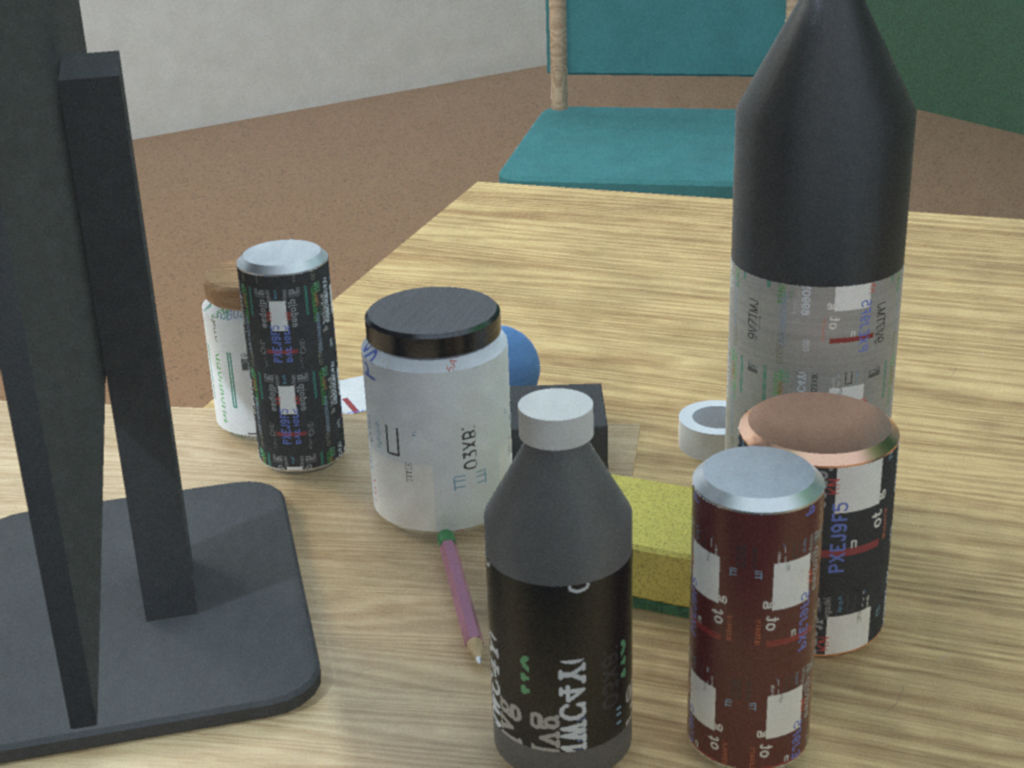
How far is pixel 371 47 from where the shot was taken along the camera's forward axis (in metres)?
4.48

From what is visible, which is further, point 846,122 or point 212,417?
point 212,417

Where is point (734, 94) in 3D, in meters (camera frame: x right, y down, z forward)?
(0.672, -0.874, 4.405)

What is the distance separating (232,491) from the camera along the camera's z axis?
84.5 centimetres

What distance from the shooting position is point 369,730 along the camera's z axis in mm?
656

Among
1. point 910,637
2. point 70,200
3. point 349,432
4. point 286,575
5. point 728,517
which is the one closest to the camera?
point 728,517

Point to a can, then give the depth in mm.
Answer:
(753, 605), 585 mm

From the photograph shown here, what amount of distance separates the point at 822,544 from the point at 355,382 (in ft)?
1.40

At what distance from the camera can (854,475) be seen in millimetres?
654

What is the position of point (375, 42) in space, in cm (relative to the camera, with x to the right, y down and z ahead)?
(-41.9, -104.9, 447.9)

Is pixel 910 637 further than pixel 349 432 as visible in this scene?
No

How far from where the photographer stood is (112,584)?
2.483 ft

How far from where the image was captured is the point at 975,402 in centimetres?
94.7

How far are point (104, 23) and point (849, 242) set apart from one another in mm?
3649

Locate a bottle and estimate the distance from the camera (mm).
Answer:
(560,594), 582 mm

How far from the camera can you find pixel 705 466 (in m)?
0.59

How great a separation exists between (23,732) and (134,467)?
0.13 meters

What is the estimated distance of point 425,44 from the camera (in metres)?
4.58

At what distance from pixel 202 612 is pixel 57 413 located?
0.30 m
